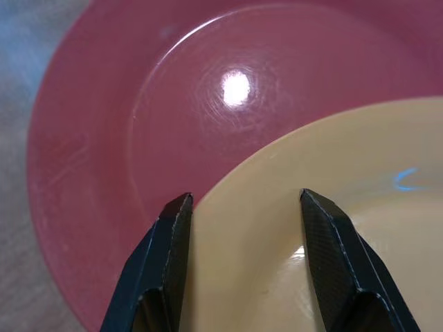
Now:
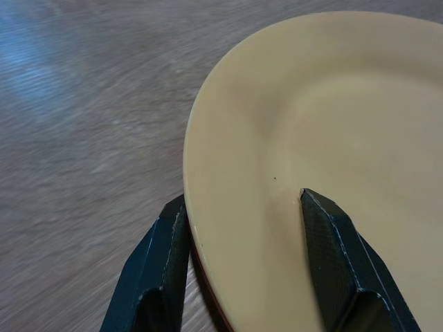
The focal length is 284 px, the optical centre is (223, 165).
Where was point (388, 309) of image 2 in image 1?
on the gripper
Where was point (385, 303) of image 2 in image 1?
on the gripper
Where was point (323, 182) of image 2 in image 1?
hidden
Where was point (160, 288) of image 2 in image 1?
on the gripper
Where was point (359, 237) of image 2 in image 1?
on the gripper
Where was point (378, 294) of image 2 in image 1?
on the gripper
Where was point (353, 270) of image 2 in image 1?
on the gripper
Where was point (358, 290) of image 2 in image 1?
on the gripper
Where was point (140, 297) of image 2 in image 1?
on the gripper
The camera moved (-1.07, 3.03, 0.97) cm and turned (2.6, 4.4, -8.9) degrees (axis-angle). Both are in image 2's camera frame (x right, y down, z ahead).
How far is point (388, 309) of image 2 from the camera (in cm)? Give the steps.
Same point in image 1: it moves with the camera, so can't triangulate
Depth ≈ 6.8 cm
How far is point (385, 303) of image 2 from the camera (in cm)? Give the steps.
Same point in image 1: it moves with the camera, so can't triangulate
Depth ≈ 6.7 cm
